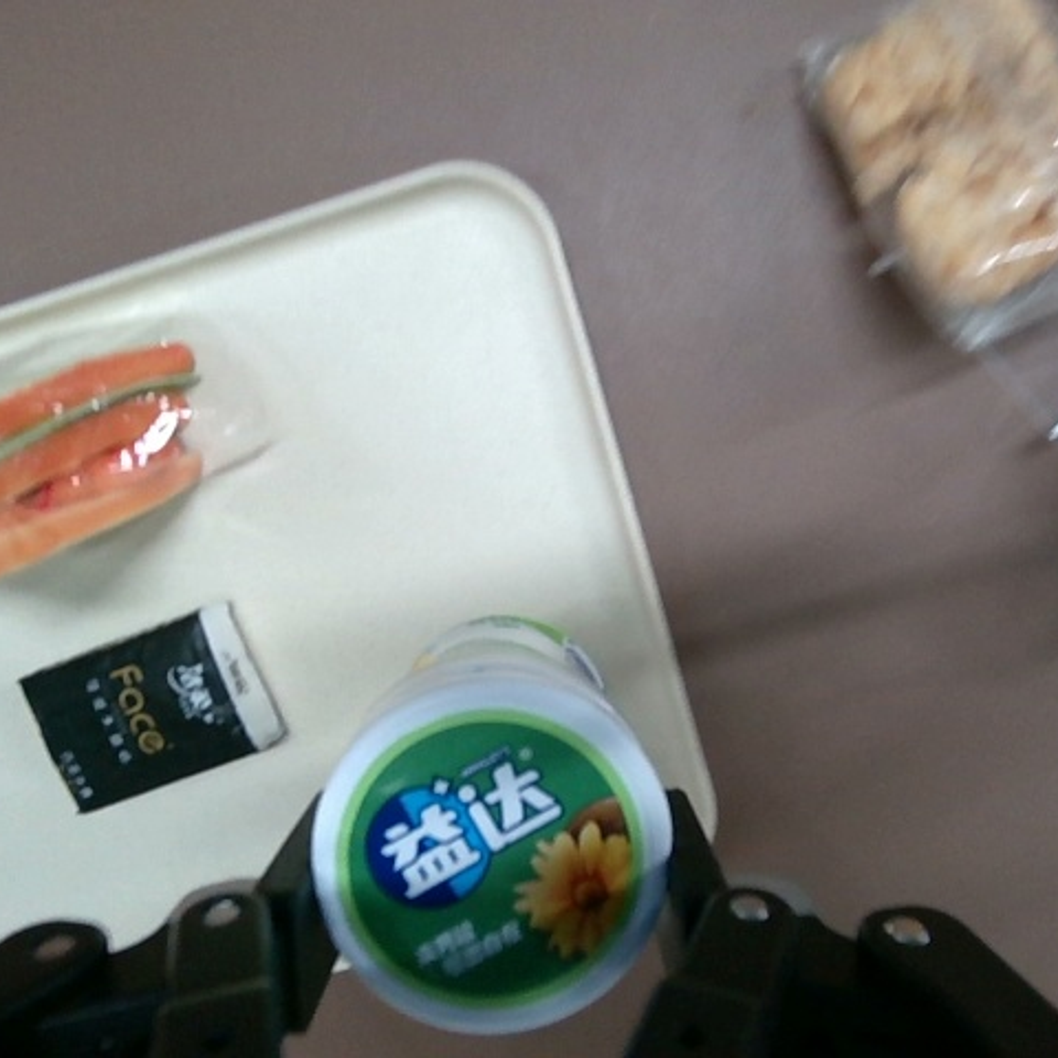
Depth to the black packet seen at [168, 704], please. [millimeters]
289 mm
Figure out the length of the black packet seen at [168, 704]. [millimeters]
75 mm
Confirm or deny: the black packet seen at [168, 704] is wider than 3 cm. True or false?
true
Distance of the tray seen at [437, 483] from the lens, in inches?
11.9 in
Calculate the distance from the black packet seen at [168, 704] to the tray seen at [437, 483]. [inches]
4.7 in
